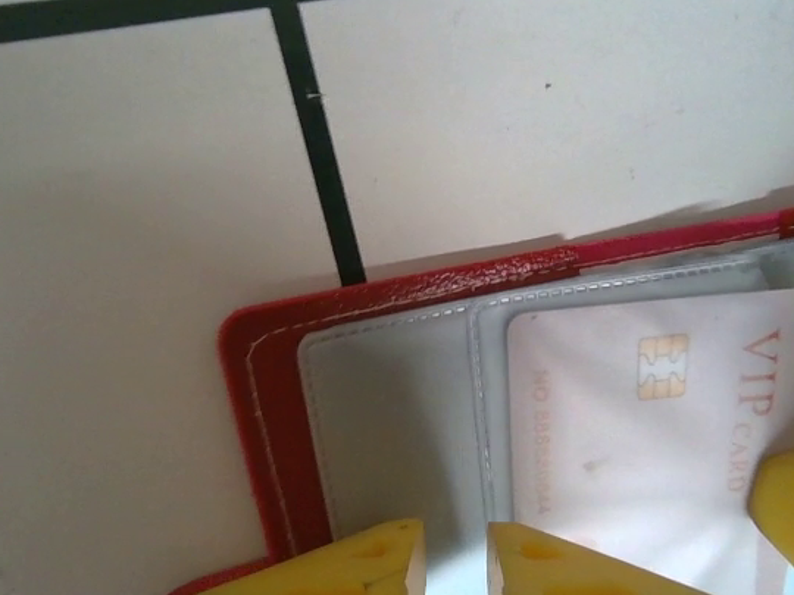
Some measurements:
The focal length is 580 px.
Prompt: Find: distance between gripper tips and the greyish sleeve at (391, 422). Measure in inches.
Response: About 0.9 inches from the greyish sleeve at (391, 422).

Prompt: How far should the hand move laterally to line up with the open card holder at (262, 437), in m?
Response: Roughly 0.029 meters to the left for the open card holder at (262, 437).

